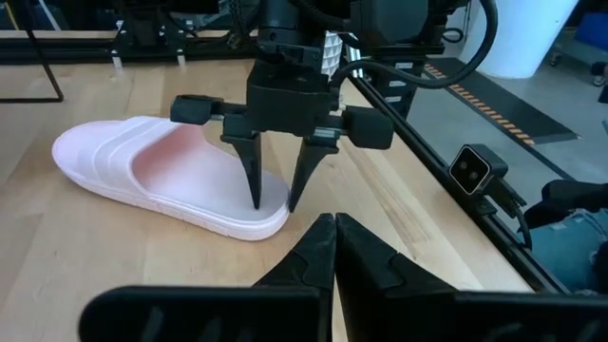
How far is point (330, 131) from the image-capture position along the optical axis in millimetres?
260

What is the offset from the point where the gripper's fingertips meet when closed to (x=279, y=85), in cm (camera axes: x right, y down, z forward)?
(-2.9, -8.0, 10.2)

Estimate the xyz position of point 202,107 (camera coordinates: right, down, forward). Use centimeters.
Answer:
(-8.6, -5.5, 25.5)

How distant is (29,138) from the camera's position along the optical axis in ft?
1.209

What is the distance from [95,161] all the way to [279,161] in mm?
188

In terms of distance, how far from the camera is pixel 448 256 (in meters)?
0.292

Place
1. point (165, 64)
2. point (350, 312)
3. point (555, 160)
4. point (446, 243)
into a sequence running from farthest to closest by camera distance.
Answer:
1. point (555, 160)
2. point (165, 64)
3. point (446, 243)
4. point (350, 312)

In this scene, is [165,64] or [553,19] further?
[553,19]

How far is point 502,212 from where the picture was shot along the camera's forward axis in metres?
0.327

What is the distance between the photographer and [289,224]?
0.306 meters

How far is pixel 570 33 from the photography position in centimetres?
273.9

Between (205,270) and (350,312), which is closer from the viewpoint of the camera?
(350,312)

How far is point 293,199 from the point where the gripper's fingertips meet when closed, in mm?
184

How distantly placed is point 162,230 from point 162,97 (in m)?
0.264

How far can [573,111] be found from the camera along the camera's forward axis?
2.241m

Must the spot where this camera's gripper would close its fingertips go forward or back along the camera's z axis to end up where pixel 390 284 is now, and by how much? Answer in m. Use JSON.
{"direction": "back", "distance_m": 0.050}

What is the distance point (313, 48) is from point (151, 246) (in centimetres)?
21.9

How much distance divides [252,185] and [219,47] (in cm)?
40.8

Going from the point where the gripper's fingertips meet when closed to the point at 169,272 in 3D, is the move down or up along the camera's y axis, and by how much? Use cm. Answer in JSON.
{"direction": "down", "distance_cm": 6.3}

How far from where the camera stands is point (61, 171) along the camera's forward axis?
33.2 centimetres

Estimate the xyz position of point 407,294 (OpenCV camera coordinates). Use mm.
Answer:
(18, 22, 55)

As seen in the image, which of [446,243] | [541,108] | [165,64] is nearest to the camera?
[446,243]

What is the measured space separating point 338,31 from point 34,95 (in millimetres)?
481

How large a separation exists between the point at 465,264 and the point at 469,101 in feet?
7.452

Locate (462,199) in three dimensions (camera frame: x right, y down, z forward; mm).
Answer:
(176, 29, 347)

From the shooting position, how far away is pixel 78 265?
253 mm

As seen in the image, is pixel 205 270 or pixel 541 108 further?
pixel 541 108
